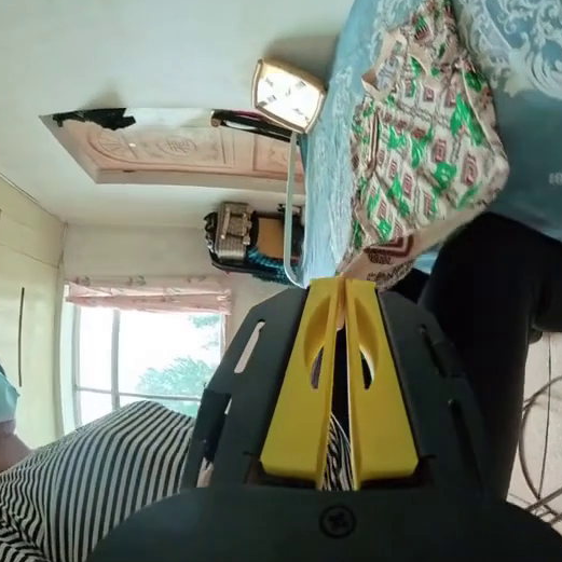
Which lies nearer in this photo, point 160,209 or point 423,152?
point 423,152

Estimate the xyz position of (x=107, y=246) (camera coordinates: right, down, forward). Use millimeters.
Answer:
(-2583, -507, 4124)

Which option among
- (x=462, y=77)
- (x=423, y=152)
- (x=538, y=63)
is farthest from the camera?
(x=423, y=152)

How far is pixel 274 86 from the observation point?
5.074 ft

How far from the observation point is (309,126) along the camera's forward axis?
173.5cm

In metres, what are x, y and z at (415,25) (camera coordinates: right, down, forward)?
(0.271, -0.586, 0.488)

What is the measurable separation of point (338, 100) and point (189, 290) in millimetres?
3368

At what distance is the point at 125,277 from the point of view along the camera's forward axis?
4086 millimetres

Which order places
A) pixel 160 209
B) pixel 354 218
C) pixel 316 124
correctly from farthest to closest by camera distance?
pixel 160 209 > pixel 316 124 > pixel 354 218

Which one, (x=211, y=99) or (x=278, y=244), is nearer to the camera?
(x=211, y=99)

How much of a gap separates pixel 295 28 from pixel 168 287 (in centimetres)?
351.0

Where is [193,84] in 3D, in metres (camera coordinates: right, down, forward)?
(-0.595, -1.214, 1.652)

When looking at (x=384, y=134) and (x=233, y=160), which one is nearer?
(x=384, y=134)

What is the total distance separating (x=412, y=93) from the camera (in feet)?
1.77

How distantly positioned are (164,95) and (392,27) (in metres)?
1.62

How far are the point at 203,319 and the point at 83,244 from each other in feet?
7.18

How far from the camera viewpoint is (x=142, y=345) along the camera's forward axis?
14.102 feet

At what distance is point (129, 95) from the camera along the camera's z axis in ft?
5.65

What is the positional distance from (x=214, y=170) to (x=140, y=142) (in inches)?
31.65

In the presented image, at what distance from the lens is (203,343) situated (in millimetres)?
4278

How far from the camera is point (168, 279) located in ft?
13.49

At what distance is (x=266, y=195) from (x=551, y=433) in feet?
10.28

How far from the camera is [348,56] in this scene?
1059 millimetres
